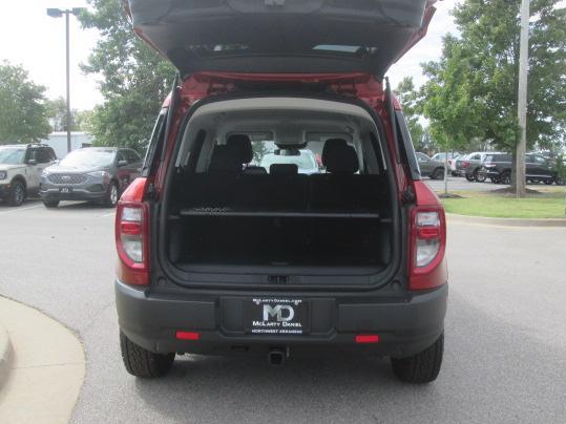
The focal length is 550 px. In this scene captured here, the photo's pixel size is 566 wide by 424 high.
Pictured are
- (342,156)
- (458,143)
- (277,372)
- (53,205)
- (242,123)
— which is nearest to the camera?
(277,372)

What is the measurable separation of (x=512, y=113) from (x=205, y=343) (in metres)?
18.0

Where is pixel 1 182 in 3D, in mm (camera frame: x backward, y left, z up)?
(-14921, 7621, 811)

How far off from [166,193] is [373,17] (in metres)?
1.53

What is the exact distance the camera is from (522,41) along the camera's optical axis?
16.1 meters

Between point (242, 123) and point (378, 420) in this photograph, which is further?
point (242, 123)

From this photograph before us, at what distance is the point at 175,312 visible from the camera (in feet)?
9.79

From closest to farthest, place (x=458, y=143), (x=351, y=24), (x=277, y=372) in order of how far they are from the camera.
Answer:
(x=351, y=24) < (x=277, y=372) < (x=458, y=143)

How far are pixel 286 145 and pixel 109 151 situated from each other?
11611 millimetres

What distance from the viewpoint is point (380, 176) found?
415 cm

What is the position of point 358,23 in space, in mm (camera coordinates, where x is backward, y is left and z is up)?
(-3064, -424, 1058)

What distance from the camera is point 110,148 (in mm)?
16597

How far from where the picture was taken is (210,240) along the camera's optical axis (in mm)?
4125

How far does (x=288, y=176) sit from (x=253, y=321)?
1.69m

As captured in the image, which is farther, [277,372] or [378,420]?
[277,372]

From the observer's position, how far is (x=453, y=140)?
1796cm

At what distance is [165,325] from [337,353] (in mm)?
951

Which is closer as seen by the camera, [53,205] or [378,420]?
[378,420]

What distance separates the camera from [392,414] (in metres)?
3.17

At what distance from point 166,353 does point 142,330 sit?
8.7 inches

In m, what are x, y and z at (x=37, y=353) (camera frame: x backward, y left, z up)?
(-4.03, 1.79, -1.03)

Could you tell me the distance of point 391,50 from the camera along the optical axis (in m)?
3.44

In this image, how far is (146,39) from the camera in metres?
3.43
